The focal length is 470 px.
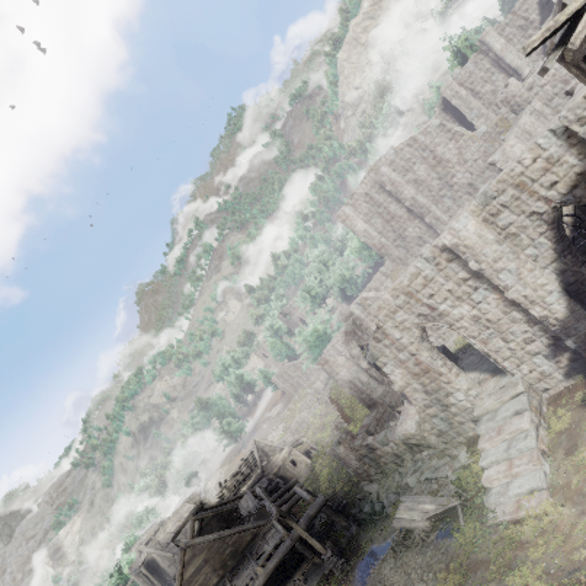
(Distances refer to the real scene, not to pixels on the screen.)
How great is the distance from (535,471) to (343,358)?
1458 centimetres

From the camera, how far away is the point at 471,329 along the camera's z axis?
1890cm

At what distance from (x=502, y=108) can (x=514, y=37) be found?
400 inches

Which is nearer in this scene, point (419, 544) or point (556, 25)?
point (556, 25)

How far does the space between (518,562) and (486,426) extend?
6183 millimetres

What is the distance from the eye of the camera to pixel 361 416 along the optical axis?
119ft

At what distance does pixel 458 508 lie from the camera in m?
17.9

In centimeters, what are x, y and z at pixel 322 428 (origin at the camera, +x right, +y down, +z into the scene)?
(369, 1775, 5966)

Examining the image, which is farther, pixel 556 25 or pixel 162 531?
pixel 162 531

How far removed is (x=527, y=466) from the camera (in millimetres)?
16228

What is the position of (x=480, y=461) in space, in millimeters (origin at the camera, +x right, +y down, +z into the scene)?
(7283, 6645, 18219)

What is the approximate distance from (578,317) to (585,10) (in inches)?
461

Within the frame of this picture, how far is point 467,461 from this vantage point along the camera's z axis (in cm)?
2058

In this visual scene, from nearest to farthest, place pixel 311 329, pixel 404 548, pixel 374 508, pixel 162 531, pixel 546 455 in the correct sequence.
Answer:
pixel 546 455
pixel 404 548
pixel 374 508
pixel 162 531
pixel 311 329

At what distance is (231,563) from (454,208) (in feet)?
97.1

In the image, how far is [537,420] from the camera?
17596 mm

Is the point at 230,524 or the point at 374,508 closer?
the point at 374,508

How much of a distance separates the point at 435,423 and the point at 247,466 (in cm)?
3757

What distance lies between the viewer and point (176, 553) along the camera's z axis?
52353mm

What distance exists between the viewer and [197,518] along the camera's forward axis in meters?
34.4

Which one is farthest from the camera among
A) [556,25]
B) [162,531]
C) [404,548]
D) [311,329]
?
[311,329]

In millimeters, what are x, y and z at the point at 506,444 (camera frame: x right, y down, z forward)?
(8007, 5758, 17692)

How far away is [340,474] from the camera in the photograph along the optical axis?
32.9m
